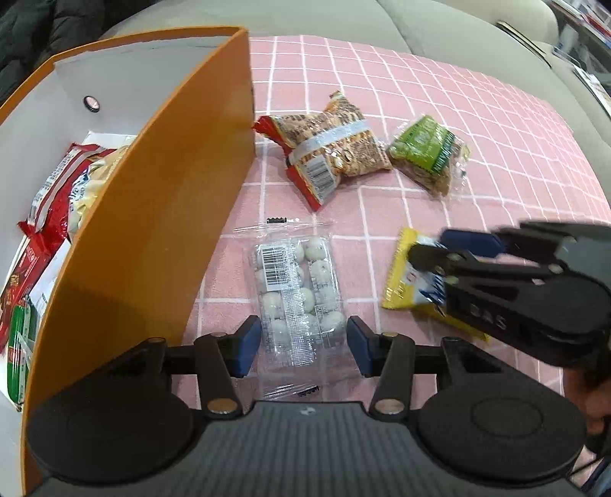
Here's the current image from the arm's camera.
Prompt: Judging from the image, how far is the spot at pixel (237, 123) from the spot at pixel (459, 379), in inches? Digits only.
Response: 6.9

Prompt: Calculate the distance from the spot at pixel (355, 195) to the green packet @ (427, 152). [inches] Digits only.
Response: 2.8

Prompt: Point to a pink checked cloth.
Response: (477, 126)

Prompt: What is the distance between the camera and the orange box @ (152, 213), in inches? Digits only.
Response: 4.0

